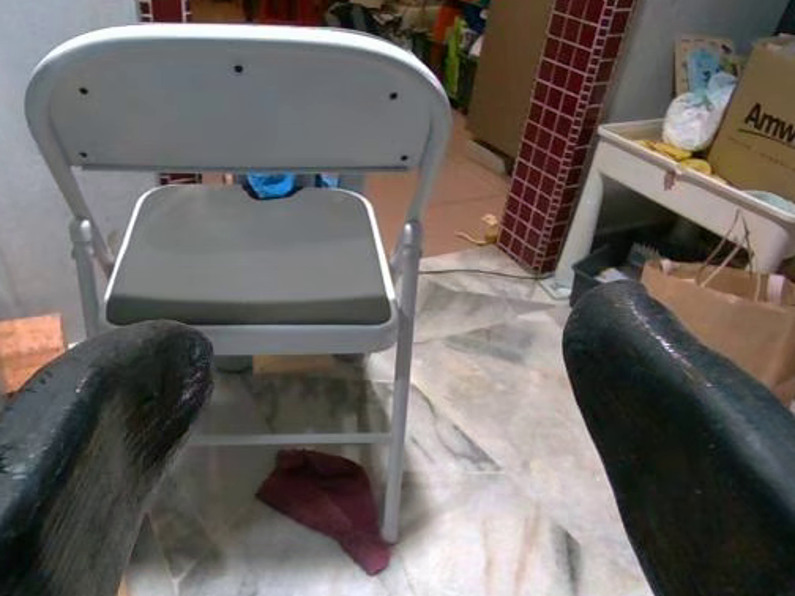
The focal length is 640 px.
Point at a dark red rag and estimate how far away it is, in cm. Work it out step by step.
Position in the image: (319, 489)
Opposite edges: (277, 460), (377, 528)
Apparent size = √((377 − 277)² + (528 − 460)²) = 121 px
True size ≈ 20.5 cm
Distance from the camera = focal length × true size ÷ apparent size = 640 × 20.5 ÷ 121 = 108.4 cm
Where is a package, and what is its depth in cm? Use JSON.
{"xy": [754, 317], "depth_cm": 96.0}
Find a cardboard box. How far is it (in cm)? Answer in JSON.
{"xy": [772, 147], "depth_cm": 122.3}
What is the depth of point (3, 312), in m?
1.08
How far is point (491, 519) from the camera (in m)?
1.02
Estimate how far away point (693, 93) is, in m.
1.35
